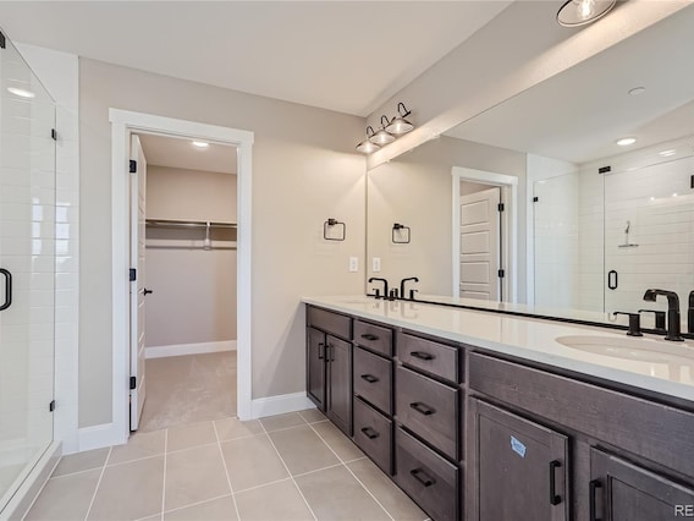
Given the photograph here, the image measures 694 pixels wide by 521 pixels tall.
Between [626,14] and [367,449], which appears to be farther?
[367,449]

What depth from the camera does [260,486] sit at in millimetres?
1903

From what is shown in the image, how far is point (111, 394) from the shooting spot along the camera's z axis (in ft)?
8.03

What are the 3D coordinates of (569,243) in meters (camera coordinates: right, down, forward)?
(0.99, -0.07, 1.57)

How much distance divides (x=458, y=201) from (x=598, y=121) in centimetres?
86

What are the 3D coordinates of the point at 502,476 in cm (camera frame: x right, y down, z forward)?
(50, 69, 114)

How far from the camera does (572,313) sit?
1541mm

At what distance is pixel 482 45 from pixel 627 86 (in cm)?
90

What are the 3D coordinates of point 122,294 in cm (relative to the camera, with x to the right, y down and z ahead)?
(-147, 22, 247)

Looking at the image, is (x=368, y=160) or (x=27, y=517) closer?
(x=27, y=517)

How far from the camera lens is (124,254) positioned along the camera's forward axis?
248 centimetres

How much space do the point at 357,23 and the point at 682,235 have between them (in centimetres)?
181

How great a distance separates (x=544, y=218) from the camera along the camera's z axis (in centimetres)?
170

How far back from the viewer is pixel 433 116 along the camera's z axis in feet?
7.94

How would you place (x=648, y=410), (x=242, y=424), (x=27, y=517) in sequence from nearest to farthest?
(x=648, y=410), (x=27, y=517), (x=242, y=424)

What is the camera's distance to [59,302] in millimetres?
2329

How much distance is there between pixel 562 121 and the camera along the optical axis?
162 cm

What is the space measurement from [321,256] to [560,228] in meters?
1.86

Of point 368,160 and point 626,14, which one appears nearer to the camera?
point 626,14

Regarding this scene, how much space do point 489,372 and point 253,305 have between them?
6.51 ft

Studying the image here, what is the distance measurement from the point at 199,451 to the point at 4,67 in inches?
92.1

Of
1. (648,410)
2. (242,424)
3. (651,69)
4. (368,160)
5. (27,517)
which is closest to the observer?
(648,410)

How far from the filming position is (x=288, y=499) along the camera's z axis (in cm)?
178
